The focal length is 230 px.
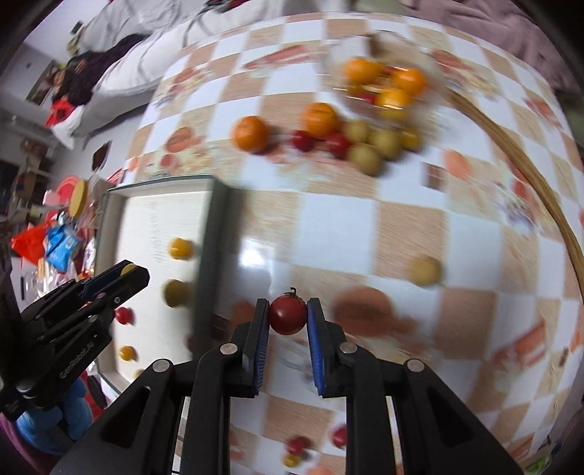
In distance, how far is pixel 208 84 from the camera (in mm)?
258

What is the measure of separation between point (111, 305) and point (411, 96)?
30.0 cm

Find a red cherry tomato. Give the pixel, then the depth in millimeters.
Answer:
[288,315], 108 millimeters

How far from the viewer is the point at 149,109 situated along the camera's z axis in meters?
0.301

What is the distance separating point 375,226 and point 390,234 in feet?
0.048

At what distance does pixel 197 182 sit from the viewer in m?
0.204

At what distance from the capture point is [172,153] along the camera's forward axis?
255mm

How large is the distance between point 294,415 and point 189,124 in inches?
14.53

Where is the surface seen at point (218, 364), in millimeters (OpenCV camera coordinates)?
(-23, 38, 65)

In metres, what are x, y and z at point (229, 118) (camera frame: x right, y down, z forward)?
(-0.070, -0.160, 0.234)

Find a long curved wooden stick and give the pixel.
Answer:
(540, 182)

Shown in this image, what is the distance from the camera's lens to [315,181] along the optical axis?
19.4cm

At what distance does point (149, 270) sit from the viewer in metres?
0.235

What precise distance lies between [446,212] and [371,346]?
0.131 m

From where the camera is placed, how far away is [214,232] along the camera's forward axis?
0.200m

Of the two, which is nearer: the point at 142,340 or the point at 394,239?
the point at 394,239

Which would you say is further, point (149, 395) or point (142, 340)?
point (142, 340)

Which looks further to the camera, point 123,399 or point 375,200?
point 375,200

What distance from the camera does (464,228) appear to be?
15.0 centimetres
